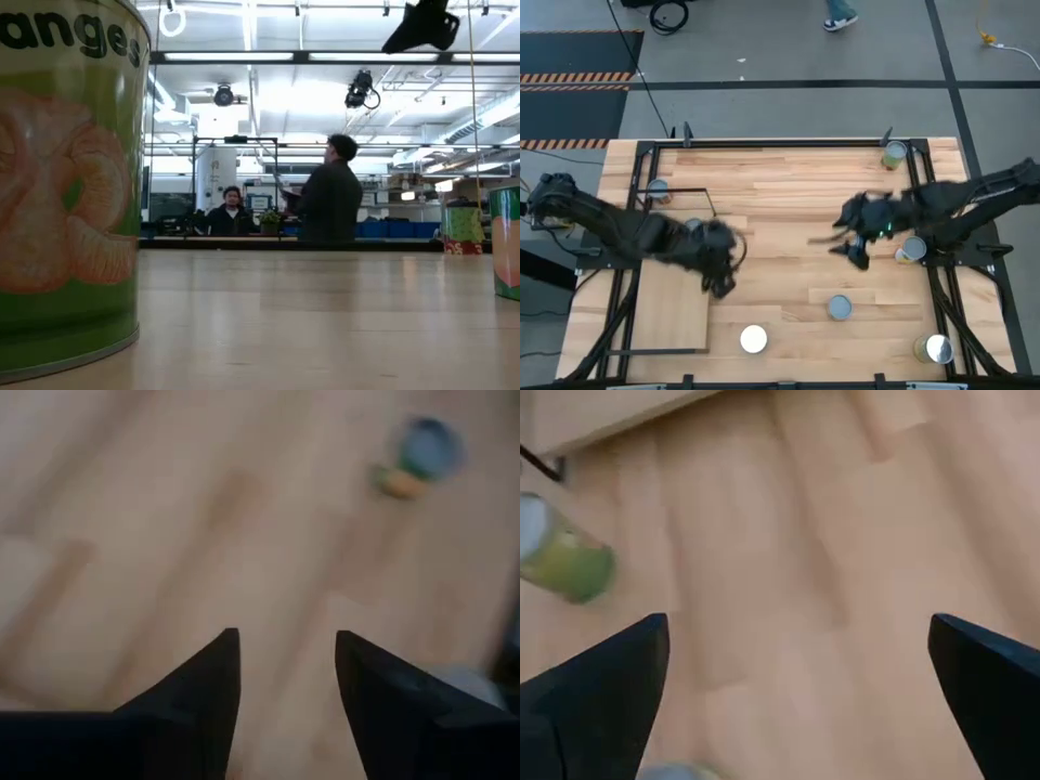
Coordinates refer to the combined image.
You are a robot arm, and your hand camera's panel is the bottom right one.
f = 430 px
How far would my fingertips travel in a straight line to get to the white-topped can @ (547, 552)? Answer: 299 mm
